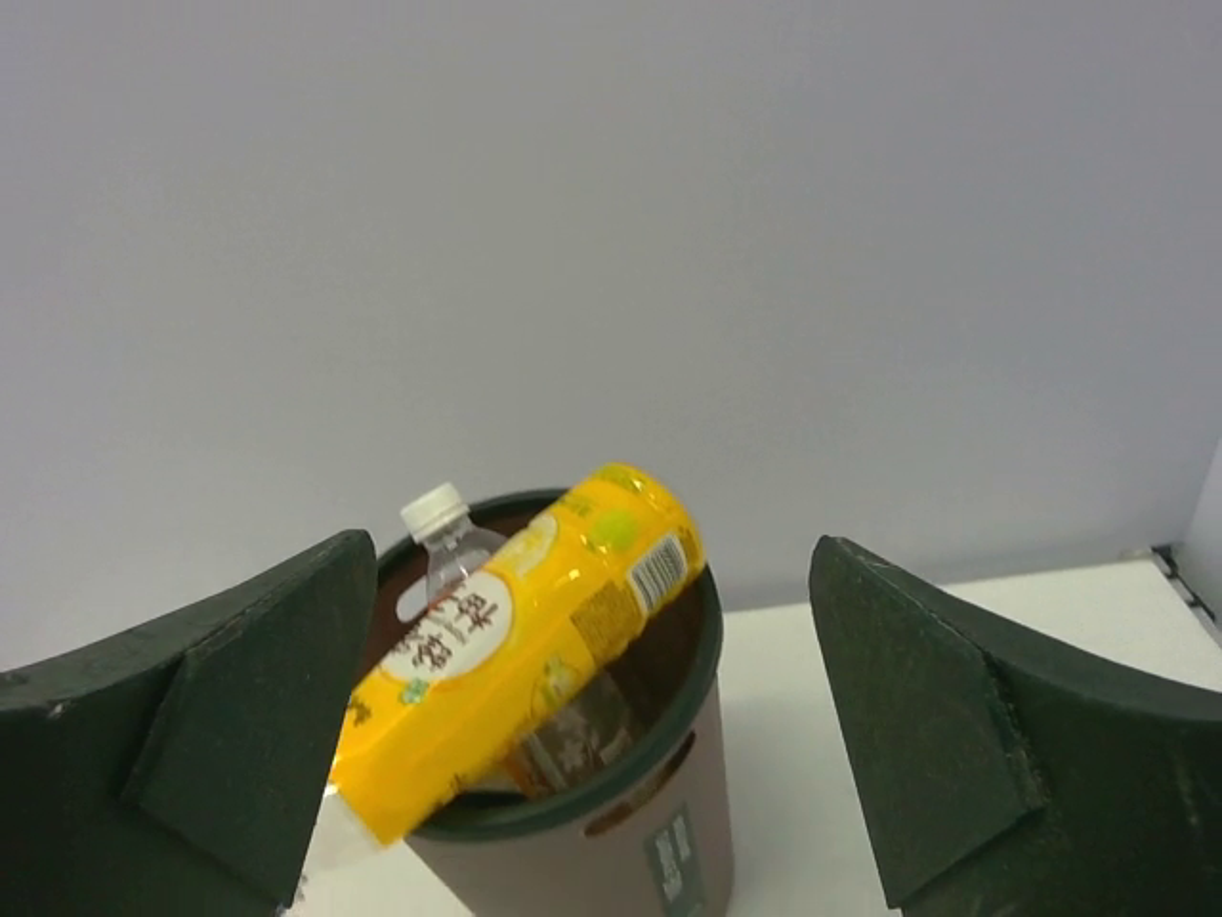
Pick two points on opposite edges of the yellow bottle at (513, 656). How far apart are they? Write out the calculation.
Actual size ≈ 5.9 cm
Edge pixels: (455, 590), (559, 707)
Size in the image = √((559 - 455)² + (707 - 590)²) = 157 px
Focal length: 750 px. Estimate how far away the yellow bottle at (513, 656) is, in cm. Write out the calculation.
Distance from the camera = focal length · actual size / size in the image = 750 · 5.9 / 157 = 28.2 cm
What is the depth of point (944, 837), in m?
0.09
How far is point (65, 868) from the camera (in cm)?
6.7
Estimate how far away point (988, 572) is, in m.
0.63
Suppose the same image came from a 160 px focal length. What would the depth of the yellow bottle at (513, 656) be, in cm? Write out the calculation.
Distance from the camera = focal length · actual size / size in the image = 160 · 5.9 / 157 = 6.0 cm
